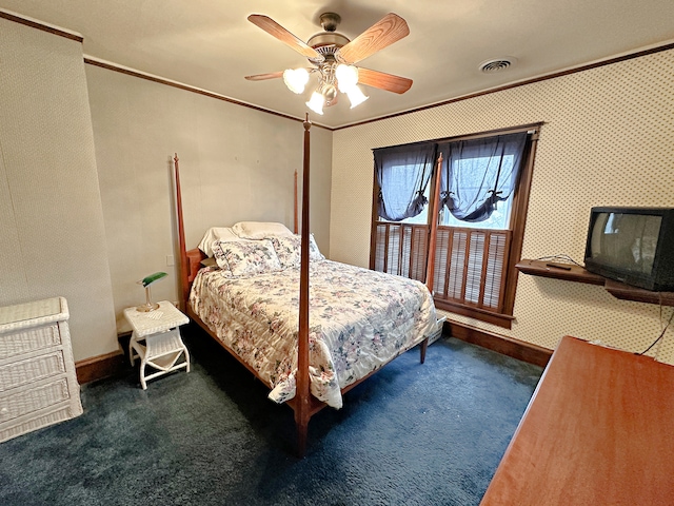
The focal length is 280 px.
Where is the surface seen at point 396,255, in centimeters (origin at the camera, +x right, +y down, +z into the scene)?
(74, 3, 351)

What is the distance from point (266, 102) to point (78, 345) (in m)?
2.77

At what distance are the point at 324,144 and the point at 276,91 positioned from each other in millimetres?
1287

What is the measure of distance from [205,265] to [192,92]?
65.9 inches

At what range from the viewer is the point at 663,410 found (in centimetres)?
89

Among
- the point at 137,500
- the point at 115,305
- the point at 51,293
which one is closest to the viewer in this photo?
the point at 137,500

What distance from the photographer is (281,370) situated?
1.63 m

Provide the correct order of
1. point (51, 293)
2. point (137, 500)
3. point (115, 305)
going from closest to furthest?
point (137, 500) < point (51, 293) < point (115, 305)

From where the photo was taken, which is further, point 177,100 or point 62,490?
point 177,100

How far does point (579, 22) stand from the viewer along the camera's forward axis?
5.41 ft

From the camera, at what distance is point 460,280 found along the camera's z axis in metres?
2.98

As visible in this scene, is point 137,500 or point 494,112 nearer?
point 137,500

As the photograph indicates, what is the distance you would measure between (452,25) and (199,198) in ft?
8.39

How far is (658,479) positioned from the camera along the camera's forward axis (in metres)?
0.66

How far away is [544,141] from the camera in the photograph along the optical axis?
2373 millimetres

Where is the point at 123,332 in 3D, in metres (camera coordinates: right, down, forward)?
(-1.94, 0.72, 2.58)

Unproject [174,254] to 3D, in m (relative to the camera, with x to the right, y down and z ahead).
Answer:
(-1.61, 0.02, 2.80)

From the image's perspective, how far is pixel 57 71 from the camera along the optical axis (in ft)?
6.04

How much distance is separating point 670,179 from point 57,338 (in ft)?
13.4

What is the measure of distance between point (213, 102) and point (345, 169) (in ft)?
5.83

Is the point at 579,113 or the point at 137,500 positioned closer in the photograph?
the point at 137,500

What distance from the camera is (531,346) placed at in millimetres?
2572

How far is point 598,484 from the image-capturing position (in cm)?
65
